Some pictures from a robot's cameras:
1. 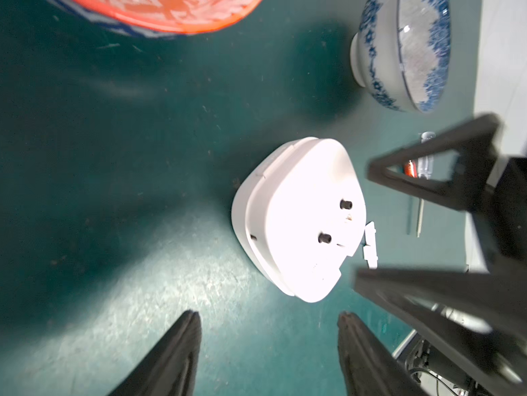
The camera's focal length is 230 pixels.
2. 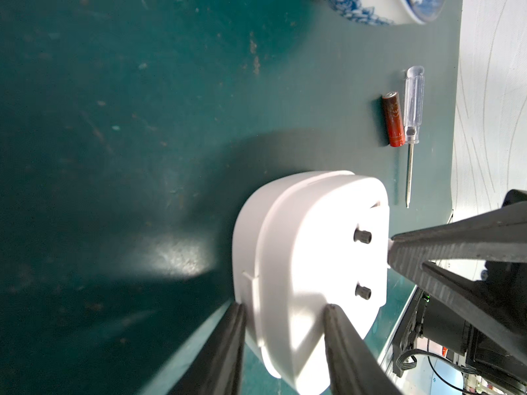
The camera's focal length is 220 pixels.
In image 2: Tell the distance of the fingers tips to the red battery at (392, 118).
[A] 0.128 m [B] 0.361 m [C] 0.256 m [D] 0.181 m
D
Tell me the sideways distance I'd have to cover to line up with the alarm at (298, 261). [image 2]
0.004 m right
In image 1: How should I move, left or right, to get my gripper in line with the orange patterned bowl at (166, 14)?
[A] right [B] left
B
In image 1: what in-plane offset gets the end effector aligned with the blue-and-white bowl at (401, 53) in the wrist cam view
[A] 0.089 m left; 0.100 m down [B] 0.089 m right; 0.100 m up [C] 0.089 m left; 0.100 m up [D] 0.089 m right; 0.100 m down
B
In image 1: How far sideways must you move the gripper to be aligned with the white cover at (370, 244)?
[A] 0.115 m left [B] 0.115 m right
B
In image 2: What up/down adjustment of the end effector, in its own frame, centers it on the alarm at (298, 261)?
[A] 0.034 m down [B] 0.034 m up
B
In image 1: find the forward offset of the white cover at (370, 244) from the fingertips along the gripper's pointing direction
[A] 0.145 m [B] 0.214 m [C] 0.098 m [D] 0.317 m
A
